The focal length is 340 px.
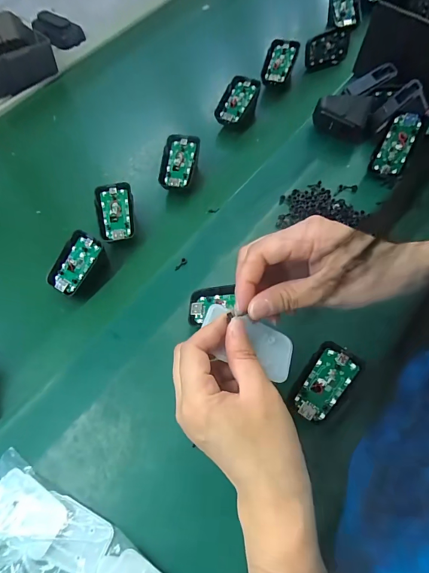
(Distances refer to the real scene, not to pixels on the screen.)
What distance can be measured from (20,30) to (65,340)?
0.60 meters

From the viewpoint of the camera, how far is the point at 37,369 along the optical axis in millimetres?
330

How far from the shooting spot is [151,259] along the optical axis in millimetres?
398

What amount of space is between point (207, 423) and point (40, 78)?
2.071ft

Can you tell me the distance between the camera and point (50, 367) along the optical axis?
32.6 centimetres

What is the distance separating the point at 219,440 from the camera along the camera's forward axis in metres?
0.18

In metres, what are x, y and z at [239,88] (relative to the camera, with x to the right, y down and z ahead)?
(0.033, -0.271, 0.508)

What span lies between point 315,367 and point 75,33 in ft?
2.25

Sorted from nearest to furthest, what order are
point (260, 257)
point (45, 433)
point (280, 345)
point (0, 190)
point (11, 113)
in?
point (260, 257) < point (280, 345) < point (45, 433) < point (11, 113) < point (0, 190)

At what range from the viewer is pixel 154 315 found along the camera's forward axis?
1.192ft

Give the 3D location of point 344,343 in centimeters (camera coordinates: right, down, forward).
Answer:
(11.4, 5.3, 29.9)

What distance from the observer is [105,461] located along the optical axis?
0.28 m

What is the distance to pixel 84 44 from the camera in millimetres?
640

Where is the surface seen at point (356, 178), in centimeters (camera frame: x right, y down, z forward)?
(17.8, -13.1, 45.4)

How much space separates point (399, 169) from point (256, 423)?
393 millimetres

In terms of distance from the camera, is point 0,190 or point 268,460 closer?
point 268,460

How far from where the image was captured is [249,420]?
0.18 metres

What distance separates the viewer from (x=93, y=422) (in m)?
0.30

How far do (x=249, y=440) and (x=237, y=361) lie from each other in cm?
5.0

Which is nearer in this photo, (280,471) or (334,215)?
(280,471)

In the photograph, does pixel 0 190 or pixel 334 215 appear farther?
pixel 0 190

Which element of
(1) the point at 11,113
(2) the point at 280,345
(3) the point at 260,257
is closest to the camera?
(3) the point at 260,257
